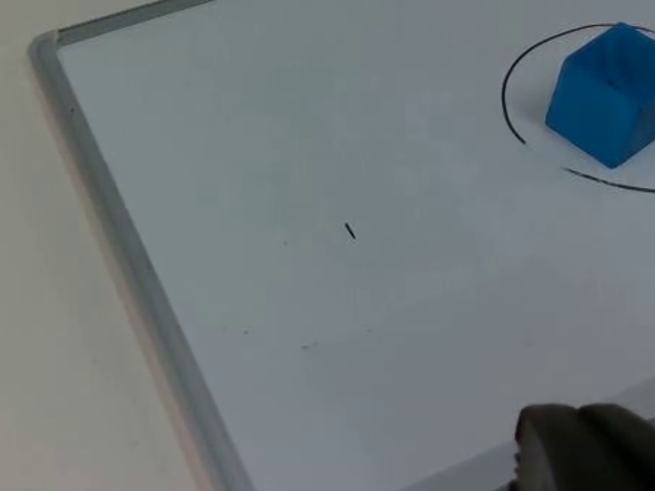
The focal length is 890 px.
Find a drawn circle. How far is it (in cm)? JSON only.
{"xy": [560, 44], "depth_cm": 58.0}
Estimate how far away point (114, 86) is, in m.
0.58
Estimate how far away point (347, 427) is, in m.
0.42
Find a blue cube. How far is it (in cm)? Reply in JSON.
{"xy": [622, 83], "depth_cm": 48.0}
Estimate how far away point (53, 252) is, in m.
0.49
